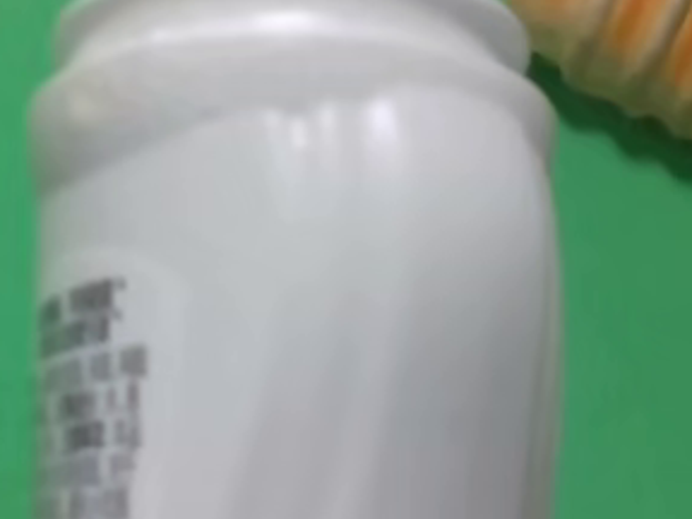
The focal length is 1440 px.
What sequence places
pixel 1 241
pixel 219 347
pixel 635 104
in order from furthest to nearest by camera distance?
1. pixel 635 104
2. pixel 1 241
3. pixel 219 347

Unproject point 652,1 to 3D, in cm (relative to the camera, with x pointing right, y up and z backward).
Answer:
(7.2, 6.1, -35.2)

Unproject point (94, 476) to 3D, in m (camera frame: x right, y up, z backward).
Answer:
(-0.016, -0.014, -0.093)

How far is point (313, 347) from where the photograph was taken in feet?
0.29

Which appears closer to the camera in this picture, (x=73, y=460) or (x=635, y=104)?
(x=73, y=460)

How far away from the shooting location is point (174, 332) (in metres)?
0.09

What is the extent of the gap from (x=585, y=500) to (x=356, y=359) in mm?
248

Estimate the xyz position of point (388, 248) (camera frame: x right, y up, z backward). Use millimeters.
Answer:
(3, 1, -92)

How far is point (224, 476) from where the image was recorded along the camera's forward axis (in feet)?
0.29

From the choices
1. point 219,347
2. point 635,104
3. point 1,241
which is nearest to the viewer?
point 219,347

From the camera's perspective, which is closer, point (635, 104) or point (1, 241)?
point (1, 241)

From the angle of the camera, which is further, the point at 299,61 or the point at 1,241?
the point at 1,241

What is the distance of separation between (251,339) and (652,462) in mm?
261

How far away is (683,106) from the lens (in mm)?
359

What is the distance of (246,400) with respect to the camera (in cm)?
9.0

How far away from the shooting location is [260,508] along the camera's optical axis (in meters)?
0.09

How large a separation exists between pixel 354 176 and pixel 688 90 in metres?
0.28

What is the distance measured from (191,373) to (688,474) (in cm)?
26.5

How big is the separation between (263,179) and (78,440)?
0.02 metres

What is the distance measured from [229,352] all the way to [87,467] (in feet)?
0.04

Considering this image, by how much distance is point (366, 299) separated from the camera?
0.09 m

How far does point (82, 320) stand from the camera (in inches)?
3.76

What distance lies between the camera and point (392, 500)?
0.299ft
